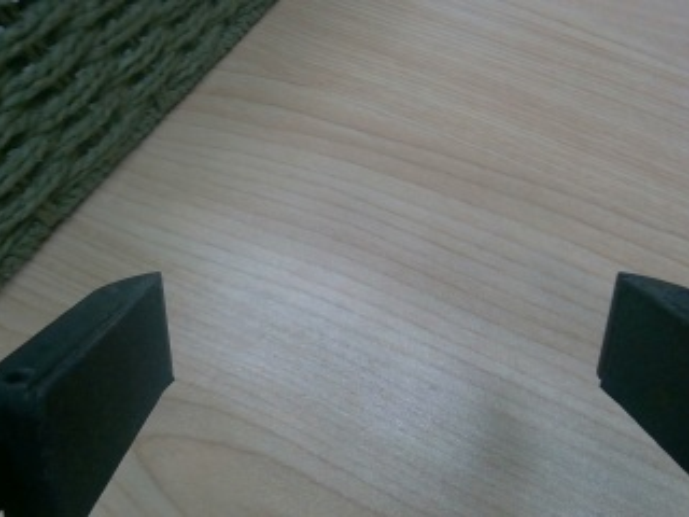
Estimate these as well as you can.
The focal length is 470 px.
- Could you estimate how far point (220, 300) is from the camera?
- Estimated at 5.4 in.
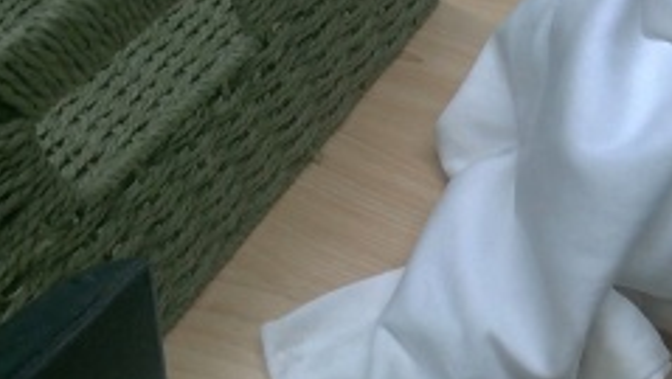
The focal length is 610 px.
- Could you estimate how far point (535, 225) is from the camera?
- Estimated at 7.2 in.
